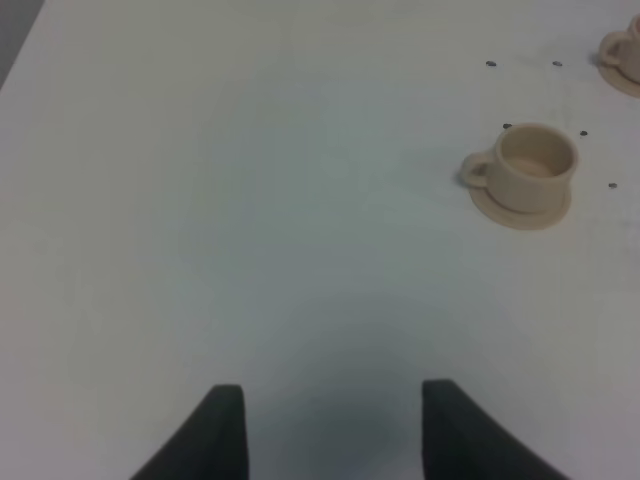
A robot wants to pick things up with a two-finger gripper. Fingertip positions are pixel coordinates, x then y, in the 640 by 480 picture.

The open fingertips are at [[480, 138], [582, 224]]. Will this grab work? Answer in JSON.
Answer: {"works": true}

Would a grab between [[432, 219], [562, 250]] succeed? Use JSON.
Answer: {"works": false, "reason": "misses"}

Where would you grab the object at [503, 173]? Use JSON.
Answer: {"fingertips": [[446, 160], [579, 206]]}

